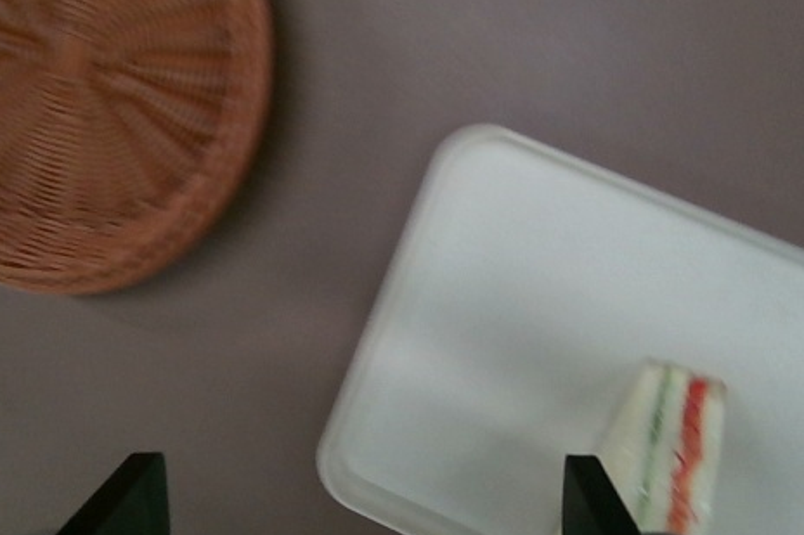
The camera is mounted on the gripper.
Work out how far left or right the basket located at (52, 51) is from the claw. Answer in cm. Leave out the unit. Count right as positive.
-22.5
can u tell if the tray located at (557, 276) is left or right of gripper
right
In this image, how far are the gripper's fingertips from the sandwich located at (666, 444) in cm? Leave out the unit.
29.0
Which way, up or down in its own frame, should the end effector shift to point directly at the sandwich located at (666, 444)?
down
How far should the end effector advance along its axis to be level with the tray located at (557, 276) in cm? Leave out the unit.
24.8
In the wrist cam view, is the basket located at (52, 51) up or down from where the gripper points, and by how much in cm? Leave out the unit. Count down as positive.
-13.3
